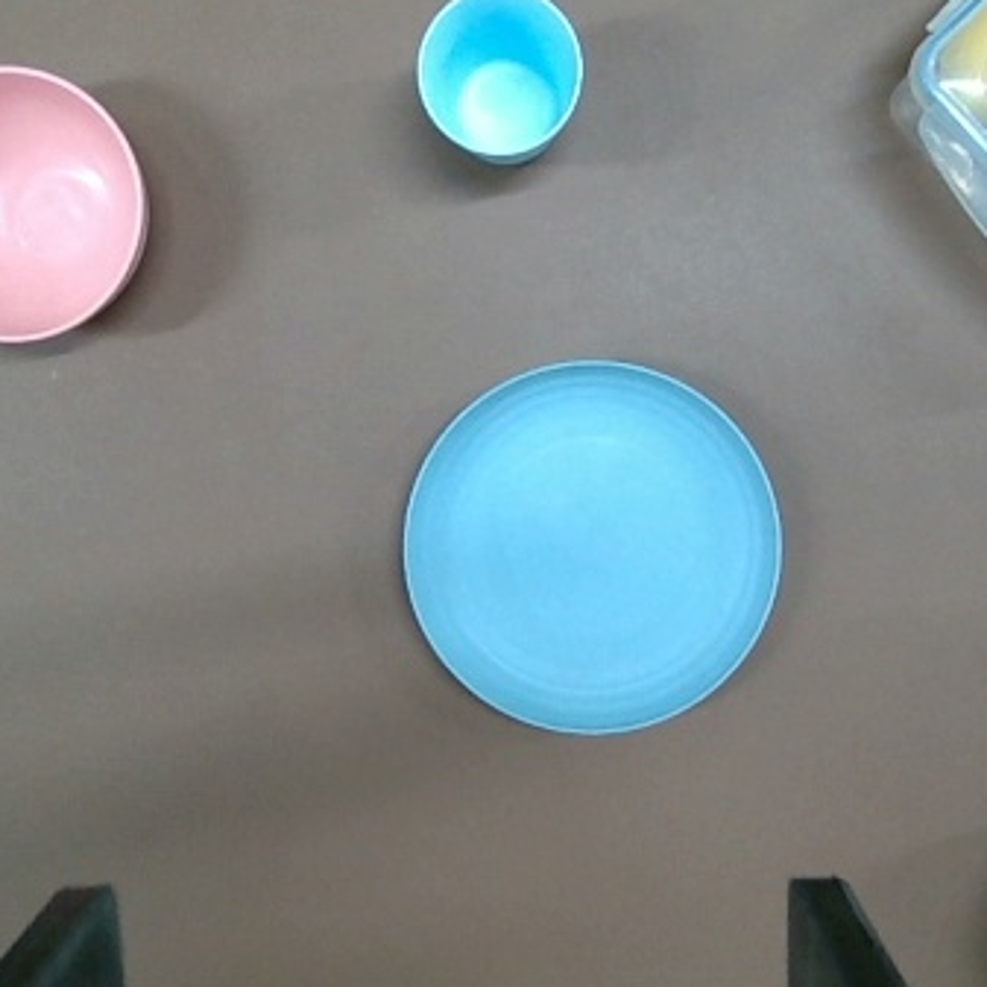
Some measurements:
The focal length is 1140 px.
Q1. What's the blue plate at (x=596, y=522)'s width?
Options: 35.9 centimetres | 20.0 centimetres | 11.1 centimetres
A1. 20.0 centimetres

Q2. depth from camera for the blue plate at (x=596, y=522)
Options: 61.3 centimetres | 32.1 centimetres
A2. 61.3 centimetres

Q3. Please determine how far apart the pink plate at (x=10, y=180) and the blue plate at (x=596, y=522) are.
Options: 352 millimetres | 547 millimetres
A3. 352 millimetres

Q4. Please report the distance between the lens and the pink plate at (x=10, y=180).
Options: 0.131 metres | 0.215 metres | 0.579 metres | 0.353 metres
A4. 0.579 metres

